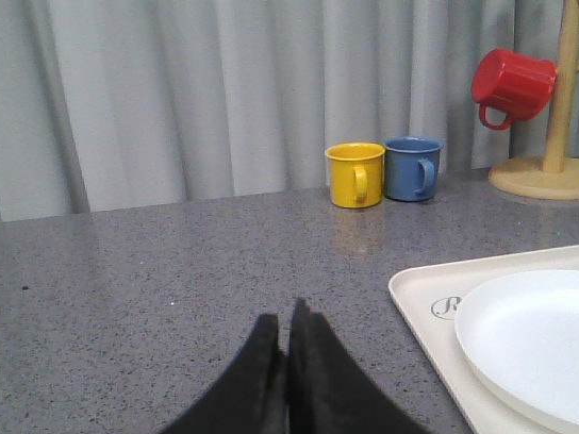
(1) is the wooden stand seen at column 556, row 176 closer to the camera than the white plate seen at column 544, row 335 or farther? one word please
Solution: Farther
(2) Tell me: is the white plate seen at column 544, row 335 closer to or farther from the camera than the red mug?
Solution: Closer
(3) Is the gripper opening of 4 cm too narrow to fit around the red mug?
Solution: Yep
(4) If the robot picked up the white plate seen at column 544, row 335, which way would it have to carry it in the image to reach the red mug, down or up?
Solution: Up
(5) With the red mug as the fixed target, is the wooden stand seen at column 556, row 176 moved down or up in the image?
Solution: Up
(6) Considering only horizontal position, should the red mug be moved right or left to be centred in the frame?
Solution: Left
